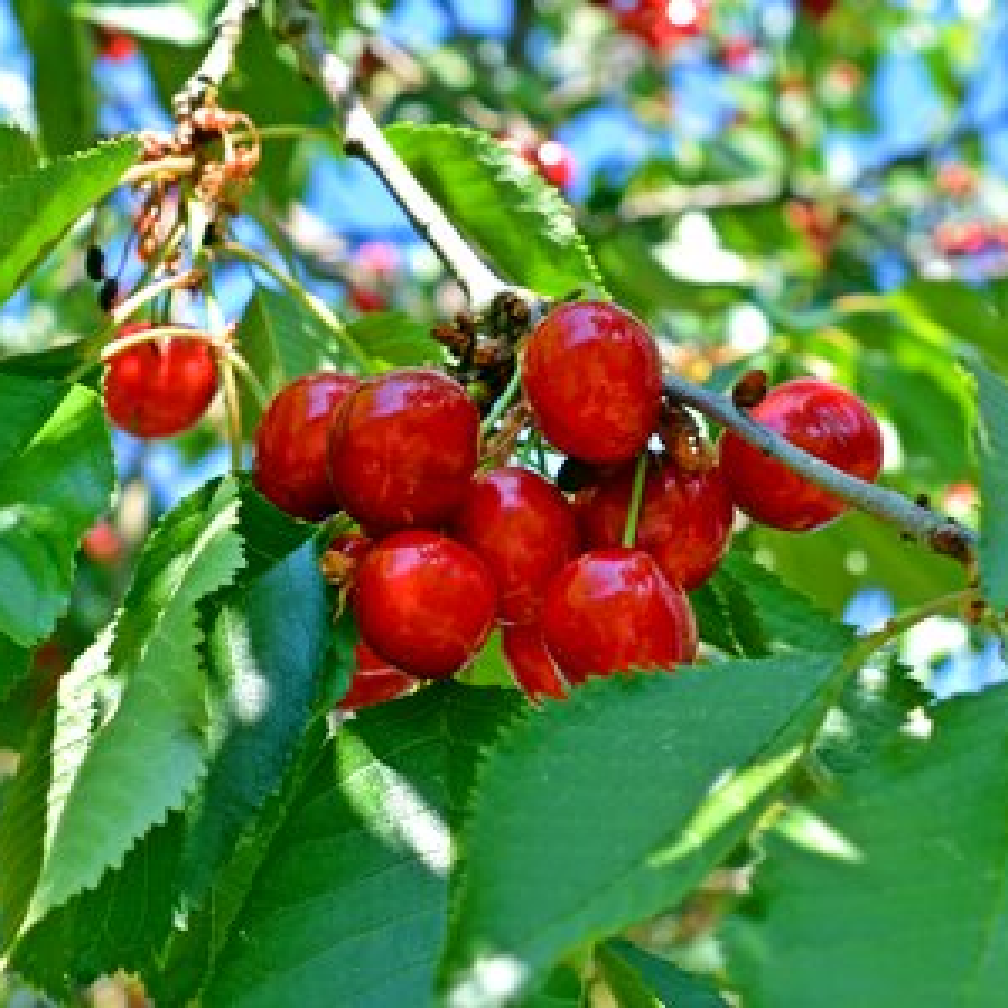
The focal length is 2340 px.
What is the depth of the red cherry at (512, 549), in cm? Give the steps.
Opposite edges: (572, 511), (498, 617)
Actual size: about 2.0 cm
Size in pixels = sqrt((572 - 498)^2 + (617 - 511)^2) = 129 px
Distance from the camera = focal length * actual size / size in pixels = 2340 * 2.0 / 129 = 36.3 cm
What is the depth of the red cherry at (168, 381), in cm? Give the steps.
Opposite edges: (102, 387), (219, 387)
Actual size: about 2.4 cm
Size in pixels = 219 - 102 = 117 px
Distance from the camera = focal length * actual size / size in pixels = 2340 * 2.4 / 117 = 48.0 cm
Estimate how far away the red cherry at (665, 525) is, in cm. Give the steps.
Opposite edges: (579, 491), (725, 552)
Actual size: about 2.6 cm
Size in pixels = sqrt((725 - 579)^2 + (552 - 491)^2) = 158 px
Distance from the camera = focal length * actual size / size in pixels = 2340 * 2.6 / 158 = 38.5 cm
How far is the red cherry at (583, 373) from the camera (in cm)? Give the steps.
Opposite edges: (593, 300), (593, 465)
Actual size: about 2.6 cm
Size in pixels = 465 - 300 = 165 px
Distance from the camera = focal length * actual size / size in pixels = 2340 * 2.6 / 165 = 36.9 cm
